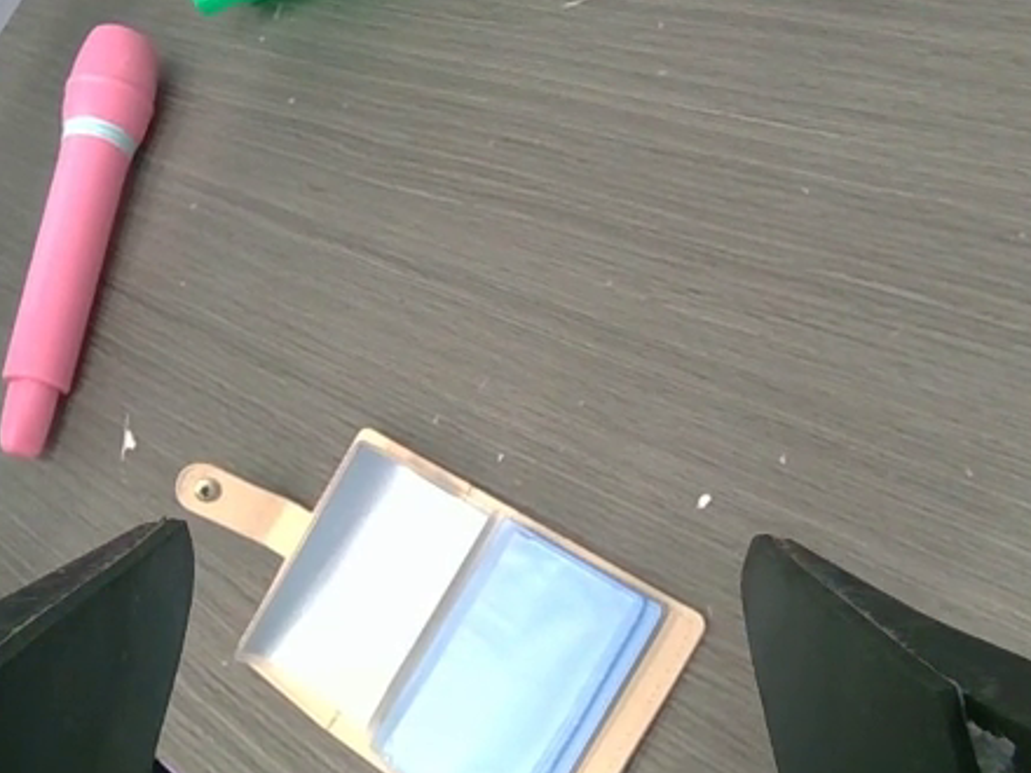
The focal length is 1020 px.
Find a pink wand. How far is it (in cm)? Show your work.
Location: (76, 228)
Edges: (30, 457), (125, 27)
Size in the image = sqrt((125 - 30)**2 + (457 - 27)**2) = 440 px
Actual size ~ 23.3 cm
Depth = focal length * actual size / size in the image = 1020 * 23.3 / 440 = 54.0 cm
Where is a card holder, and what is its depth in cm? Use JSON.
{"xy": [472, 635], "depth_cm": 35.1}
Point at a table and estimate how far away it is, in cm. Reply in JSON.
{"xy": [1004, 228], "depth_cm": 32.8}
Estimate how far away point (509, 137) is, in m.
0.436
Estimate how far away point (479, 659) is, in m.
0.347
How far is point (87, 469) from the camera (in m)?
0.484
